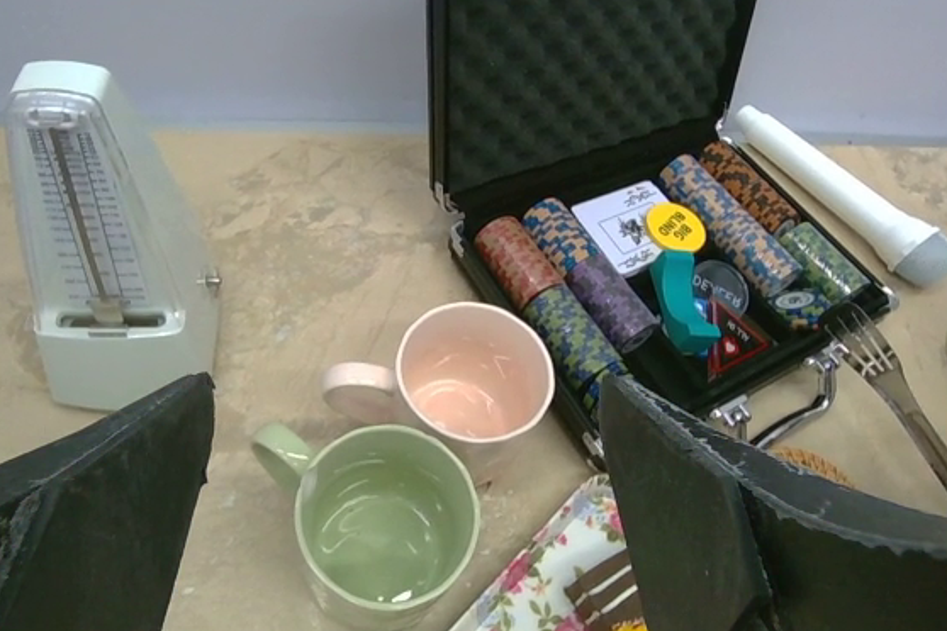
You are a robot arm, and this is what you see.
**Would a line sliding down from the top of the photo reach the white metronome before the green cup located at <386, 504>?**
Yes

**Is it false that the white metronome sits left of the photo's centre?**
No

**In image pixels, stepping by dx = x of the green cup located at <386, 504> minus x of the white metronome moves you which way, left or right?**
Right

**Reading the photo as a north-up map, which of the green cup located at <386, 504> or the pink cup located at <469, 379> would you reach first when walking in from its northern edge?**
The pink cup

